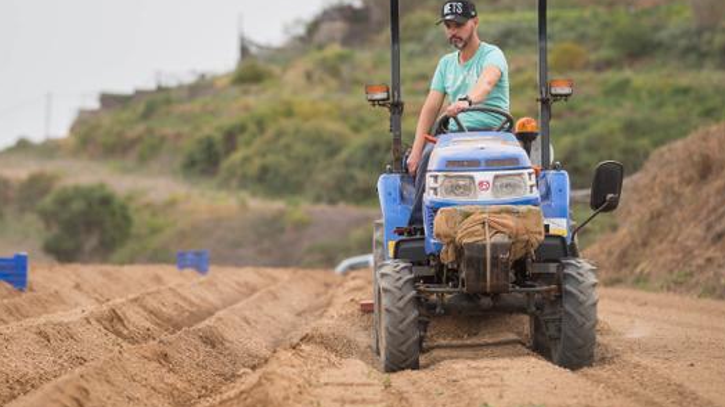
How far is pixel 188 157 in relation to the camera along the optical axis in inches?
2190

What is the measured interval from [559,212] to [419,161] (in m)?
1.10

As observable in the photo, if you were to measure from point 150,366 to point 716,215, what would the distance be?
1203cm

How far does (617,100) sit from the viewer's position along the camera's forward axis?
39.8m

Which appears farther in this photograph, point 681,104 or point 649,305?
point 681,104

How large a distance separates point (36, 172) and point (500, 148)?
5187 cm

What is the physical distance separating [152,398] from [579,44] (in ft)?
162

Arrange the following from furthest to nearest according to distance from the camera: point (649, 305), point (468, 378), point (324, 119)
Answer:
point (324, 119) → point (649, 305) → point (468, 378)

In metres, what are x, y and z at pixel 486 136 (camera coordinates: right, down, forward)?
(0.87, -0.47, 8.09)

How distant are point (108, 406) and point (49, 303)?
7.09 meters

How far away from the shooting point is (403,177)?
29.4ft

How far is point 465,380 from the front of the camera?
6922mm

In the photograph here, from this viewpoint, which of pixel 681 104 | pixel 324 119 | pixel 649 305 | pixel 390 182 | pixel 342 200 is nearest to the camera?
pixel 390 182

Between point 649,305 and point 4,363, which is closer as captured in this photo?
point 4,363

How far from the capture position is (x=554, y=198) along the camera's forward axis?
332 inches

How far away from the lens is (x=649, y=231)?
1987cm

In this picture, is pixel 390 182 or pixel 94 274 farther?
pixel 94 274

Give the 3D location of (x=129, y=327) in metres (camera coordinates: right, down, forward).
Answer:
(-2.20, 1.17, 10.66)

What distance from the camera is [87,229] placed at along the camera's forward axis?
129 feet

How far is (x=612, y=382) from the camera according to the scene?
7.06 m

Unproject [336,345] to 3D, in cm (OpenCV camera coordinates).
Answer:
(-22, 119, 957)

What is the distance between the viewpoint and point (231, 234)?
37.8 meters

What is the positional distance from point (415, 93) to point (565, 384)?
4405 cm
